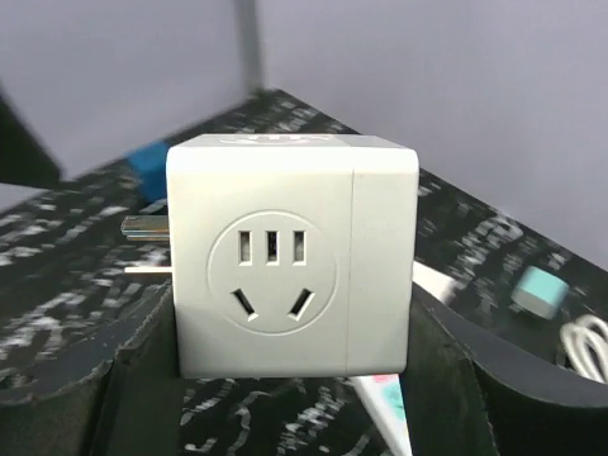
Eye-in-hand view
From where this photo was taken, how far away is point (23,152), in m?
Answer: 0.264
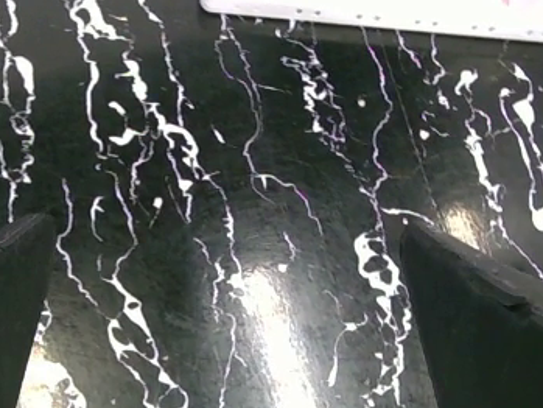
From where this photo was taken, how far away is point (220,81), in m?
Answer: 0.405
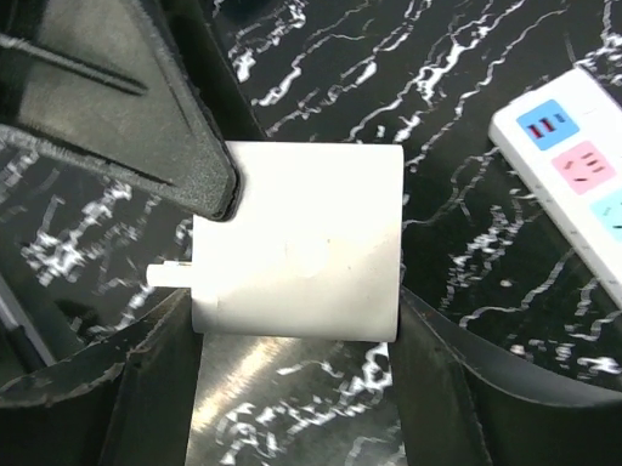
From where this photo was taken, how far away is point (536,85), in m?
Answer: 0.404
